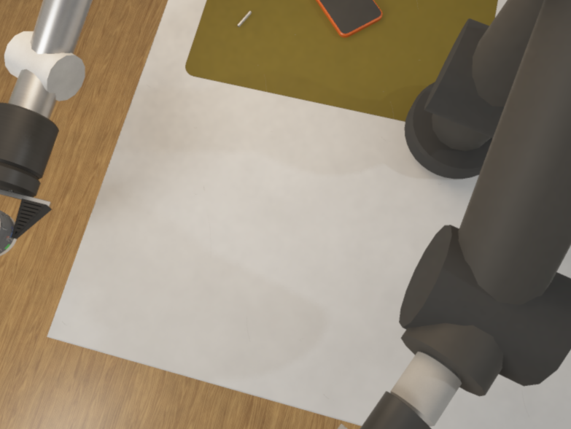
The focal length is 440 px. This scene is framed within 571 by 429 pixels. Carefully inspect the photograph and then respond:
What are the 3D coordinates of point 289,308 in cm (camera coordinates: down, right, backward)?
(12.2, 0.6, -57.6)

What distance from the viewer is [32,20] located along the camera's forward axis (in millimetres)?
1509

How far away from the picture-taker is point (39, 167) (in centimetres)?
51.8

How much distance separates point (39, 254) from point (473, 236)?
1318 mm

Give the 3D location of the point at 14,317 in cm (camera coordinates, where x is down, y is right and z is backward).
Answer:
(29.7, -78.4, -128.6)

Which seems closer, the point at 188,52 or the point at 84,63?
the point at 188,52

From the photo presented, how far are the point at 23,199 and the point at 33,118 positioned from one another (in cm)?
9.3

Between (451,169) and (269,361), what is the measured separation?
0.339 m

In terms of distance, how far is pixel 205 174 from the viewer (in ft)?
2.036

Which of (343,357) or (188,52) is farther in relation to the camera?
(188,52)

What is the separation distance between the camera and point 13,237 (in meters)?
0.504

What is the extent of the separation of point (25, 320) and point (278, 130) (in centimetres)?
107.6

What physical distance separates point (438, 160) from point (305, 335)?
28.3cm

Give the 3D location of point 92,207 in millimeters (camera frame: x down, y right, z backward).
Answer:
(-21, -589, -1353)

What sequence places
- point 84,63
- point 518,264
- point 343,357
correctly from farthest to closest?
1. point 84,63
2. point 343,357
3. point 518,264

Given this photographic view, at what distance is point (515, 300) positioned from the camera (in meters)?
0.354

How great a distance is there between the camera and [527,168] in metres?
0.308

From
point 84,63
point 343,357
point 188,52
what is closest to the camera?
point 343,357

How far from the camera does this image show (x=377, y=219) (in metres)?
0.599

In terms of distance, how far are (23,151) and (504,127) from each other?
485 mm

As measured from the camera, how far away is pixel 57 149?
1400 millimetres

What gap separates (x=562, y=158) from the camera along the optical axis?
295 mm
